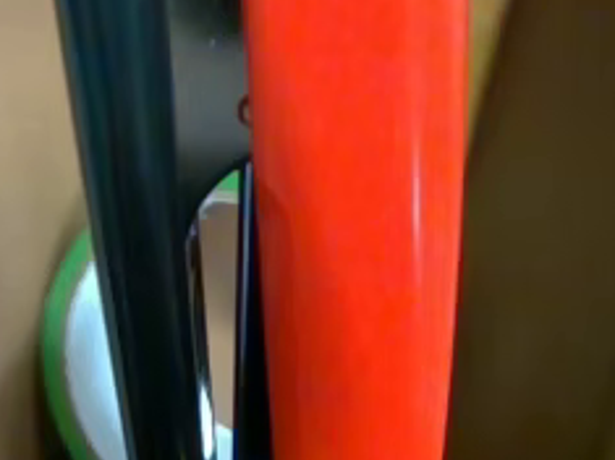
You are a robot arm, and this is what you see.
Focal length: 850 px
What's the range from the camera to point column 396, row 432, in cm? 6.7 centimeters
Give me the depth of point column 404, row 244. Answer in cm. 6.1 centimeters
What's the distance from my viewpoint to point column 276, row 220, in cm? 6.1 centimeters
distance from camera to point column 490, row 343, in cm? 21.7 centimeters
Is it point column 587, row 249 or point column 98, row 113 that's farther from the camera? point column 587, row 249
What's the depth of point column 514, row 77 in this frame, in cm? 20.7 centimeters
